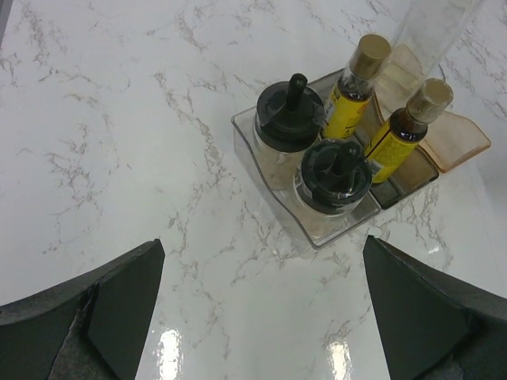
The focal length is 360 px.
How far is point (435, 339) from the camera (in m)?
0.09
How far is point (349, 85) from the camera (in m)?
0.33
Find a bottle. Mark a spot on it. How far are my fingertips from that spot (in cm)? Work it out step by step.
Where the fingertips would meet: pixel (261, 248), depth ≈ 14.9 cm
Bottle: pixel (404, 129), depth ≈ 32.1 cm
Forward = object depth − fingertip depth = 32.1 − 14.9 = 17.2 cm
Right of the fingertips ≈ 12.7 cm
Down from the fingertips ≈ -8.6 cm
Distance = √(forward² + right² + down²) = √(17.2² + 12.7² + (-8.6)²) = 23.0 cm
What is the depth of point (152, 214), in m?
0.38
